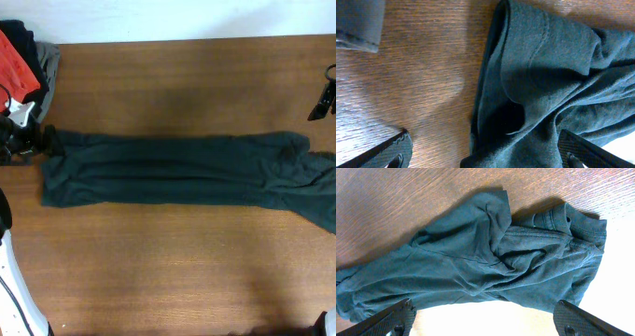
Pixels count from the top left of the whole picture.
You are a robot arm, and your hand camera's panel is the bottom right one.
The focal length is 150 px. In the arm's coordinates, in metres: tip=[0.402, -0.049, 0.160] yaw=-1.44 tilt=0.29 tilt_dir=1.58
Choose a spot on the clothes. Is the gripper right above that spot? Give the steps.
Clothes: at (490, 265)
Where the gripper would land: (511, 241)
Offset right in the picture ≈ -0.027 m
Offset up in the picture ≈ -0.037 m
Picture right, in the arm's axes = (cos(yaw), sin(yaw)) = (cos(-1.44), sin(-1.44)) = (0.130, -0.991)
Picture up, in the arm's axes = (-sin(yaw), cos(yaw)) = (0.991, 0.130)
Move = offset right · picture right + offset up · picture up = -0.027 · (0.130, -0.991) + (-0.037) · (0.991, 0.130) = (-0.040, 0.022) m
Target = tip + move = (0.402, -0.049) + (-0.040, 0.022) = (0.362, -0.027) m
Distance to move = √((-0.040)² + 0.022²) = 0.046 m
Lined up (within 0.02 m)? 0.046 ≥ 0.02, so no
